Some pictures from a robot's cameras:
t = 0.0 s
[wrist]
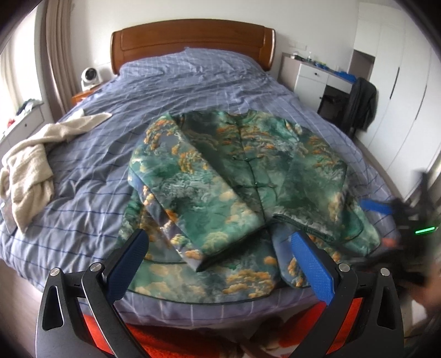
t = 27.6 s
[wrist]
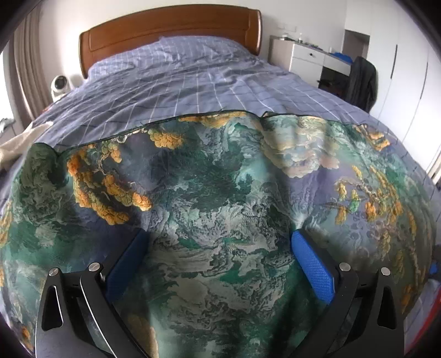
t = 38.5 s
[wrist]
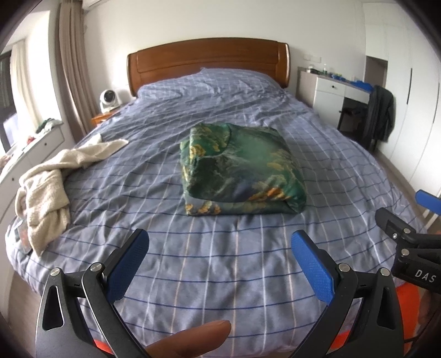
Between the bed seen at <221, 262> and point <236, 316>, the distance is 0.112 meters.
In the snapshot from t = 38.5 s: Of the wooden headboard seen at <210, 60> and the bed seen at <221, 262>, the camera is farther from the wooden headboard.
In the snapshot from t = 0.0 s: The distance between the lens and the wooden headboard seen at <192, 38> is 1.316 meters.
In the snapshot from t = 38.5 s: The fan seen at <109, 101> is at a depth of 1.652 meters.
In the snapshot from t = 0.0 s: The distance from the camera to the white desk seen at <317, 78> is 1.426 meters.
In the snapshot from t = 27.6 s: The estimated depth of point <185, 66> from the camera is 0.795 meters.
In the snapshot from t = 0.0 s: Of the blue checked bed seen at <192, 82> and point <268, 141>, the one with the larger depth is the blue checked bed seen at <192, 82>.
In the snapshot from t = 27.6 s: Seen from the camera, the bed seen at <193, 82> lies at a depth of 0.502 meters.
